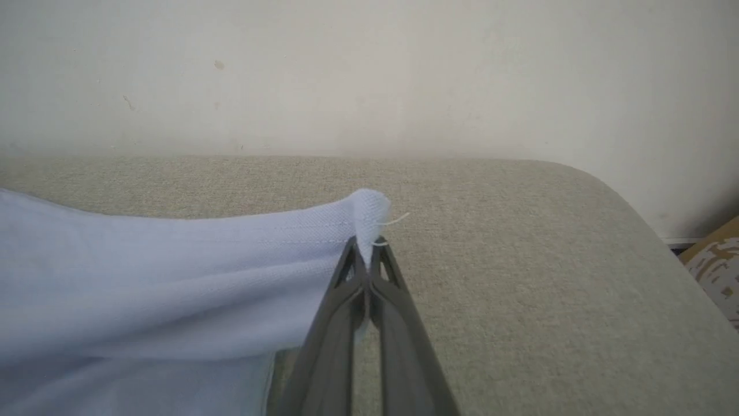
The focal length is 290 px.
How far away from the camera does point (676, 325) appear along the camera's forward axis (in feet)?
0.662

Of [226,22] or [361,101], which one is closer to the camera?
[226,22]

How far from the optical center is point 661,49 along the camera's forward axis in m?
0.311

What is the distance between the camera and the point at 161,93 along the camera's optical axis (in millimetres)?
324

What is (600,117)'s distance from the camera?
37.2 centimetres

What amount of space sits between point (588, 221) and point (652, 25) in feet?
0.757

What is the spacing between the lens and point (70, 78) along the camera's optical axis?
302mm

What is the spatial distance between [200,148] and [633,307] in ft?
1.598

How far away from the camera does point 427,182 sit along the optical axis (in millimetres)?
305

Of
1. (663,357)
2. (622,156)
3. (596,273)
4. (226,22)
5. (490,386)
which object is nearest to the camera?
(490,386)

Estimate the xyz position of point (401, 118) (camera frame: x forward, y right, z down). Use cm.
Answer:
(36.3, 4.3, -11.1)

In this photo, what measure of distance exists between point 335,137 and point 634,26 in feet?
1.176

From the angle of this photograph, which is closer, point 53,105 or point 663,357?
point 663,357

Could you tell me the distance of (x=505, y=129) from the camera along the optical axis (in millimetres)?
381

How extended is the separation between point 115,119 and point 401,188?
0.362m

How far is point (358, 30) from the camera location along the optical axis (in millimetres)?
288

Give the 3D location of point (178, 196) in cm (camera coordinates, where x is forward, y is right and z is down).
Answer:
(24.8, -16.5, -0.8)

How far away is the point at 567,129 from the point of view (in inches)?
15.19

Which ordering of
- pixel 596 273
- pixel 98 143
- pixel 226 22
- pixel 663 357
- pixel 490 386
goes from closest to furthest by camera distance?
pixel 490 386, pixel 663 357, pixel 596 273, pixel 226 22, pixel 98 143

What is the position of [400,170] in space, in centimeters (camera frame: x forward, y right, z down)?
(31.6, 3.7, -3.9)

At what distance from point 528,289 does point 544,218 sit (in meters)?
0.098

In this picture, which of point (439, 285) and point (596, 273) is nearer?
point (439, 285)

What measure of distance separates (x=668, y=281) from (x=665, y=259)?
29 millimetres
